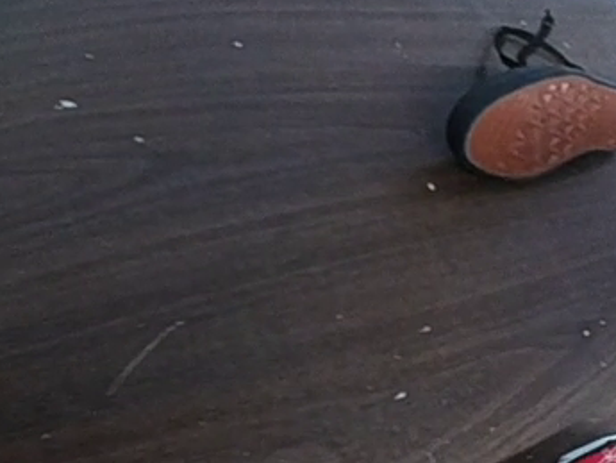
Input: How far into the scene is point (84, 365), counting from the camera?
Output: 11 inches.
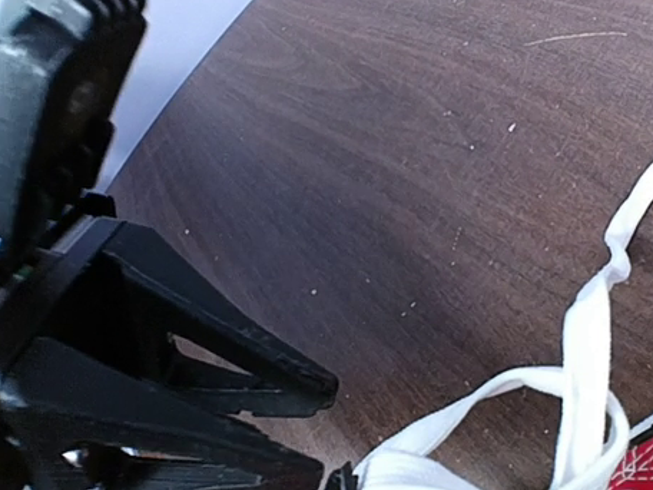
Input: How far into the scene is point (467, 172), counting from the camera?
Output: 9 inches.
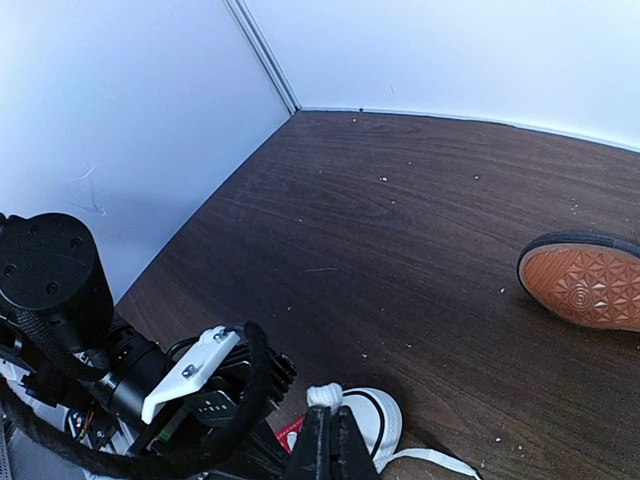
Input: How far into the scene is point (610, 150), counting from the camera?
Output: 14 inches.
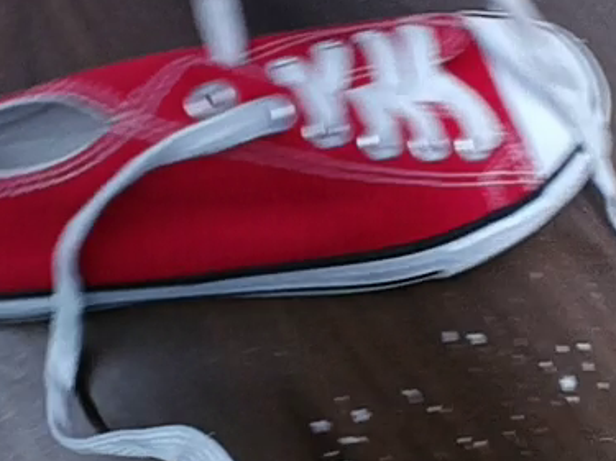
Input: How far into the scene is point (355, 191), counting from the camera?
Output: 6 inches.
